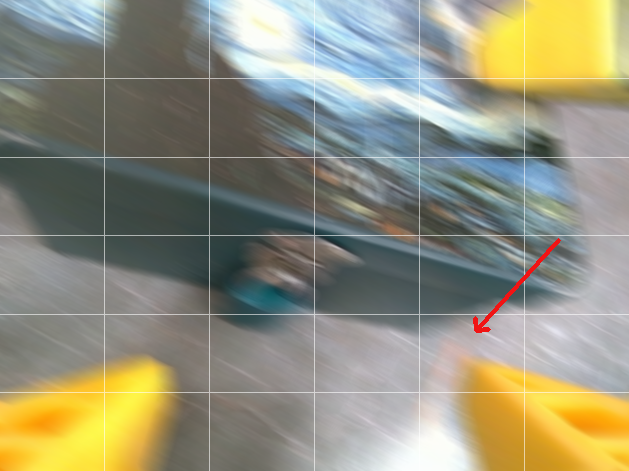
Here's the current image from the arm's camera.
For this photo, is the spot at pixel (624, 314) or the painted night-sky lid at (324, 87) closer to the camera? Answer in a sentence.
It looks like the painted night-sky lid at (324, 87) is nearer.
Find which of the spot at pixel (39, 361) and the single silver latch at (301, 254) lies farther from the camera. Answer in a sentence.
The spot at pixel (39, 361), it's more distant.
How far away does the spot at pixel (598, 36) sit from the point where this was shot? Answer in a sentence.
I'd estimate 9.9 centimetres.
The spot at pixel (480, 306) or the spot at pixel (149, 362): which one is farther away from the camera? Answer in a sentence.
The more distant is the spot at pixel (480, 306).
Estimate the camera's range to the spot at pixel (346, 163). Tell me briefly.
10.2 centimetres.
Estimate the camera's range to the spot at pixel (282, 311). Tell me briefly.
Around 13.2 centimetres.
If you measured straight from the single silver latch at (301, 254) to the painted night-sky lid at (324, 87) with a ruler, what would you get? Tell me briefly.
Just about 4.8 centimetres.
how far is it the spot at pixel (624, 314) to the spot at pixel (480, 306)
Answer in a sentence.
It comes to 16.6 centimetres.
